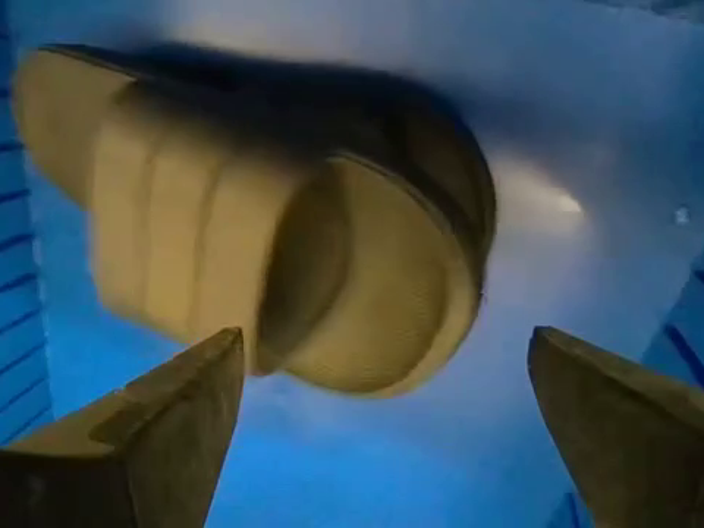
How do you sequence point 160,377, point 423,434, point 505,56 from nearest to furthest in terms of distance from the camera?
point 160,377, point 505,56, point 423,434

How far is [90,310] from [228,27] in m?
0.222

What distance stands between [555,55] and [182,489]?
215mm

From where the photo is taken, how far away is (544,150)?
223mm

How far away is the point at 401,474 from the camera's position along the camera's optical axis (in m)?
0.333

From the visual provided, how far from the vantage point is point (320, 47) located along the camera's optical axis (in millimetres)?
228

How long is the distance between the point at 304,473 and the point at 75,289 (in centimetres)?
21.3

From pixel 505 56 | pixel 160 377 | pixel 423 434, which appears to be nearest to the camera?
pixel 160 377

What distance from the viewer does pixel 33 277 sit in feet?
1.100

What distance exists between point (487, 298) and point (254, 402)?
0.181 m

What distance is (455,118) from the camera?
0.740 ft

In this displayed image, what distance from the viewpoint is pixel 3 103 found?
0.280 m

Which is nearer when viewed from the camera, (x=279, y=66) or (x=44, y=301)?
(x=279, y=66)

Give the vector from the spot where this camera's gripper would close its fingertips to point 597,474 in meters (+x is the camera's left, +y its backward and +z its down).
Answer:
(-0.033, 0.027, 0.018)

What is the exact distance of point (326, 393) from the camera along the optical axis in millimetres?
321

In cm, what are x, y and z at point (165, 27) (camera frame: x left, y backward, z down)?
(9.5, -24.0, -12.1)

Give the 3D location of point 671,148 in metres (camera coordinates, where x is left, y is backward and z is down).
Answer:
(-0.138, -0.206, -0.050)

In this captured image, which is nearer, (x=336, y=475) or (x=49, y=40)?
(x=49, y=40)

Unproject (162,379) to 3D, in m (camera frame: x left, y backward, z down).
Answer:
(0.031, -0.077, 0.019)

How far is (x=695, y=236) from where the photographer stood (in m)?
0.215

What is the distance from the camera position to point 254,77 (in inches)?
9.49

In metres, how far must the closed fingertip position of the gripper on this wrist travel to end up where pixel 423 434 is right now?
0.230

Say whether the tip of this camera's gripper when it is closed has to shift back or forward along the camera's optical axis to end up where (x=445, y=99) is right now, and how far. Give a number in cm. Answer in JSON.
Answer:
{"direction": "forward", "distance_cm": 11.5}

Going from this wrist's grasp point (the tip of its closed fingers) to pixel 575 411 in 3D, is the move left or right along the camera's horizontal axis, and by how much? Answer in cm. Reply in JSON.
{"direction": "right", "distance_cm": 3.2}

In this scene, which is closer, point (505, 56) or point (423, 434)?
point (505, 56)

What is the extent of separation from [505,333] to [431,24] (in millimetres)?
166

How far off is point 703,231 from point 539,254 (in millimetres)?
70
